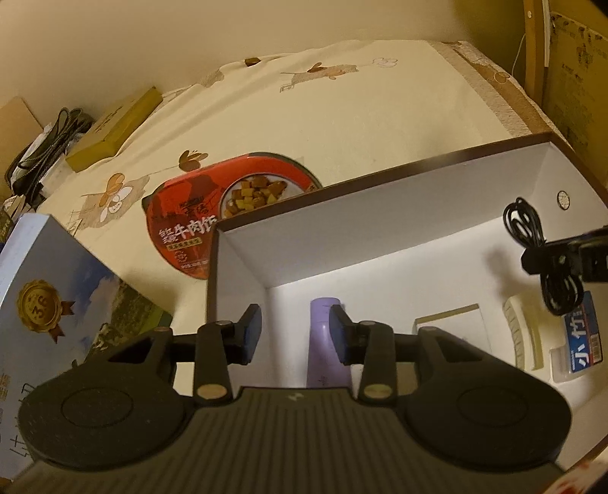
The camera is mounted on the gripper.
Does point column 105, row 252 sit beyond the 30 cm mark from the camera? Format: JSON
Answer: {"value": true}
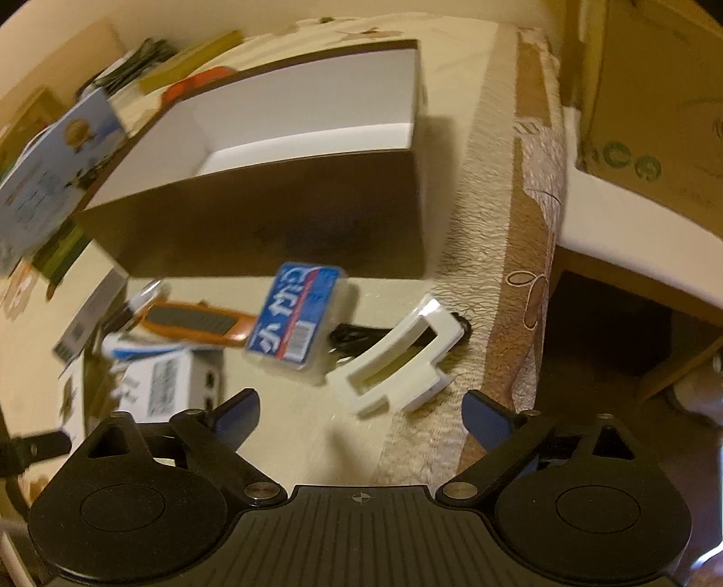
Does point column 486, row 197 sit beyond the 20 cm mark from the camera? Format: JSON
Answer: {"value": true}
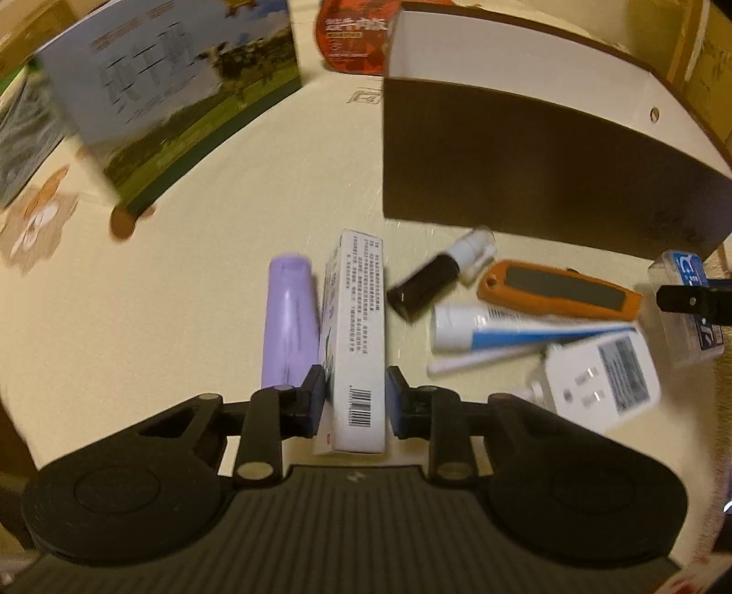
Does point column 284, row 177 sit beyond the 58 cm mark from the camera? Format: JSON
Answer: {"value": false}
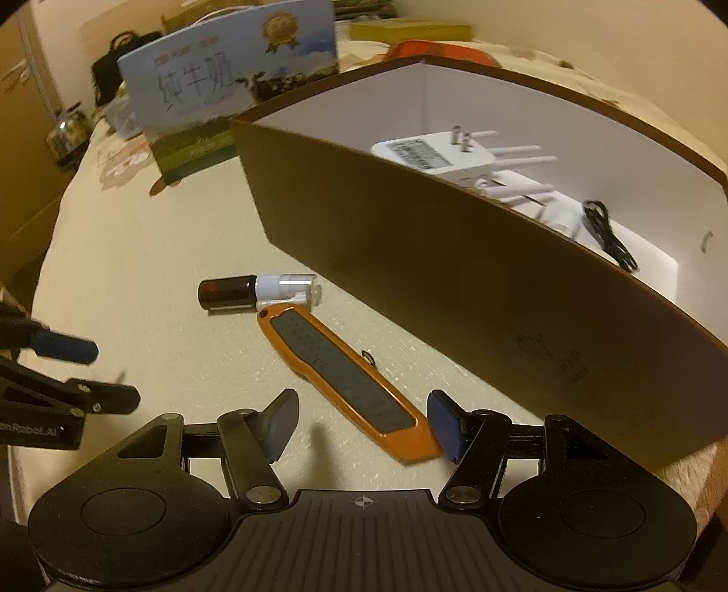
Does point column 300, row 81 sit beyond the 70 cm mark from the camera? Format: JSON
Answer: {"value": false}
